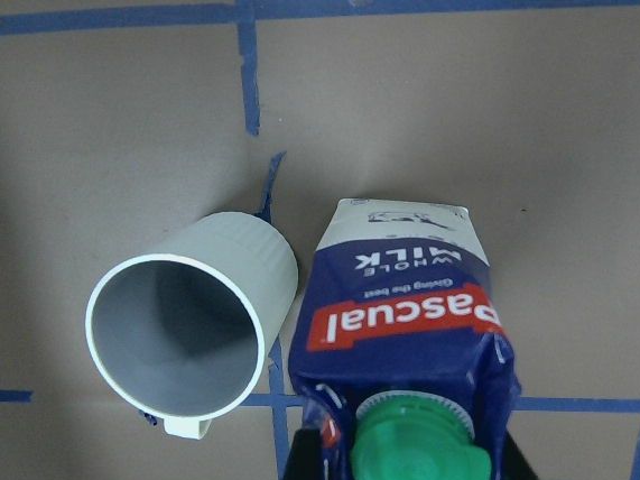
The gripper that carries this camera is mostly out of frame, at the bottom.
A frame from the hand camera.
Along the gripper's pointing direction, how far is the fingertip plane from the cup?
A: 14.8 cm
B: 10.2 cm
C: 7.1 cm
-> A
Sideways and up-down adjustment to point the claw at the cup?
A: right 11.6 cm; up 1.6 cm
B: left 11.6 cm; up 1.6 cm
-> B
